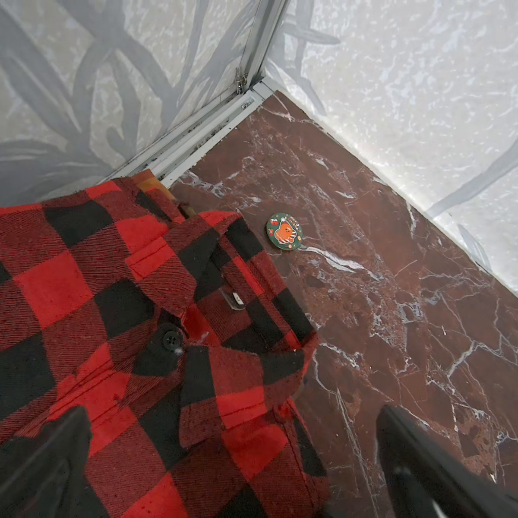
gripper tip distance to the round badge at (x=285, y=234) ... 0.292 m
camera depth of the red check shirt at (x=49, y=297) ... 0.201 m
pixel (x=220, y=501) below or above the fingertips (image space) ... Below
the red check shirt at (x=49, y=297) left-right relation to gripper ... Left
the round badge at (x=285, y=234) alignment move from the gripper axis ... 0.070 m right and 0.052 m down
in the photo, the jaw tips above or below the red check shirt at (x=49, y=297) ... Below
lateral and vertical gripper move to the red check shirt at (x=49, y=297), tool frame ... 0.125 m left and 0.025 m down
